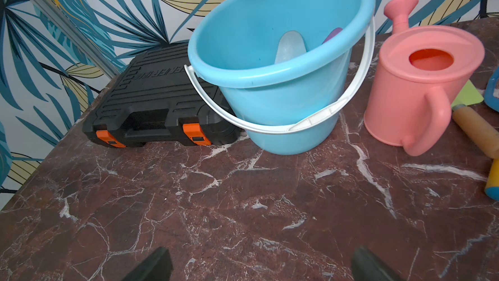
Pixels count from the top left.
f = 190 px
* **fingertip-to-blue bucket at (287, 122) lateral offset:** 3.2 cm right
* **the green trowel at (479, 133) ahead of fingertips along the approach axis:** 16.2 cm
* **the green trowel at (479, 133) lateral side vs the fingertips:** Right
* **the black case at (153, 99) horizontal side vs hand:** Left
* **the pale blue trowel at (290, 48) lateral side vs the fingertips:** Right
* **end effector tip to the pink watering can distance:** 24.1 cm
